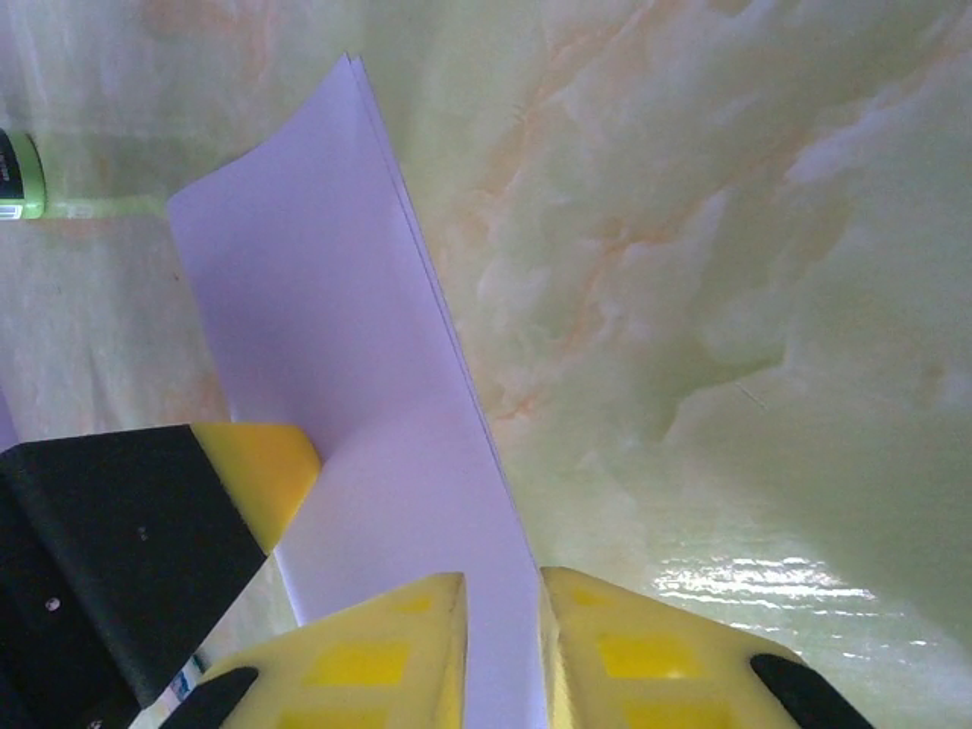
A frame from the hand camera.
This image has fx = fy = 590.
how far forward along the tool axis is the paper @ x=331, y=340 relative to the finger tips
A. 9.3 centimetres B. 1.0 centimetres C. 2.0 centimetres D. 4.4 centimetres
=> A
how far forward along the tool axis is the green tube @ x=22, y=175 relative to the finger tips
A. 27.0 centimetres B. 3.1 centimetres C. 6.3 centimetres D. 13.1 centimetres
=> A
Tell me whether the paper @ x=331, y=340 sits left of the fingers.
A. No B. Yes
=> B
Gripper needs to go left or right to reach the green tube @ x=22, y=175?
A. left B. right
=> A
